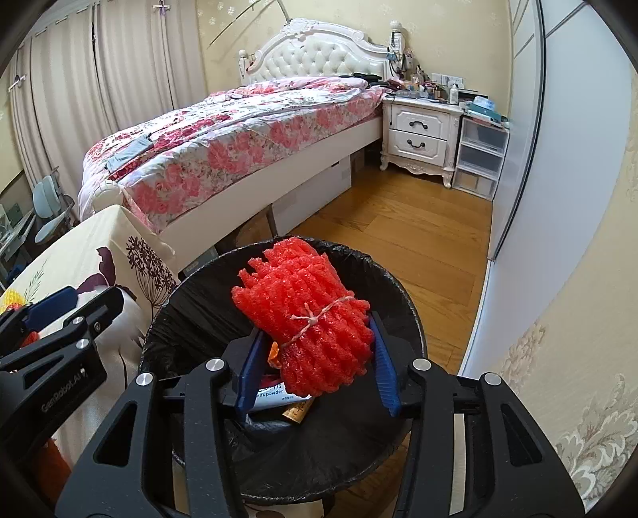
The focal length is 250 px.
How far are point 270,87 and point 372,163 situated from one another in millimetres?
956

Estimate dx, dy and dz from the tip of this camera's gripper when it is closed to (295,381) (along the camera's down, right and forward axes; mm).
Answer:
(12, -11, -41)

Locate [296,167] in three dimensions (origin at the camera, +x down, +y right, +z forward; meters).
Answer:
(-0.392, -0.101, 1.027)

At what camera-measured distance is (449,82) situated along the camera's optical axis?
1.296 m

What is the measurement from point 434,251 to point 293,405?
1022 mm

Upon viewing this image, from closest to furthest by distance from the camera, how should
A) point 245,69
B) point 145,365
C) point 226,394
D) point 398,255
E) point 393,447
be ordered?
point 226,394 → point 393,447 → point 145,365 → point 398,255 → point 245,69

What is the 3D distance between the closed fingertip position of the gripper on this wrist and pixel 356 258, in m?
0.141

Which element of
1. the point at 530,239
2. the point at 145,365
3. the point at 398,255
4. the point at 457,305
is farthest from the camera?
the point at 398,255

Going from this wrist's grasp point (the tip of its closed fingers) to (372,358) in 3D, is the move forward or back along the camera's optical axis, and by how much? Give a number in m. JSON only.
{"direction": "back", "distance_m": 0.037}

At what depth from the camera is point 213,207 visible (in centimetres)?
76.8

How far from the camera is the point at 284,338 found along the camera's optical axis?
9.0 cm

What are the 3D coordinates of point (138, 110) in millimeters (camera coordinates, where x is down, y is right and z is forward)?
(-1657, -2040, 1830)

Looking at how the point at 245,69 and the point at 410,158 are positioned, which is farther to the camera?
the point at 245,69

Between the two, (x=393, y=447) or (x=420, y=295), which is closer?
(x=393, y=447)

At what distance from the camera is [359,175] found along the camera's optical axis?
1.641 meters

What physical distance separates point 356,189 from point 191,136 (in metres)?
1.074

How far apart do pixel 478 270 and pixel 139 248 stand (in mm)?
1185

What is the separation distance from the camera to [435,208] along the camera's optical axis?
1302 millimetres

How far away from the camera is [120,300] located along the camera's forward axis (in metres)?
0.120

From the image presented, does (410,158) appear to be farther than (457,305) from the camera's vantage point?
Yes

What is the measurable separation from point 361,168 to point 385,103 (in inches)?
20.76

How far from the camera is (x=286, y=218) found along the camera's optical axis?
116.9cm

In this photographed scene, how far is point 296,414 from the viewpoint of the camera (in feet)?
0.718

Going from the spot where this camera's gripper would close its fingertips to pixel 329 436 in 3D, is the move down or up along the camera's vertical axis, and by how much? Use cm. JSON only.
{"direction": "down", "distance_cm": 12.6}

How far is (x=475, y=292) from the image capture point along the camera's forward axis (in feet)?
2.834

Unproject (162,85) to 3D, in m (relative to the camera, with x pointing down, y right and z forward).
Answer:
(-2.015, -1.839, 1.902)

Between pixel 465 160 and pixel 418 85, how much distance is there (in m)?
0.643
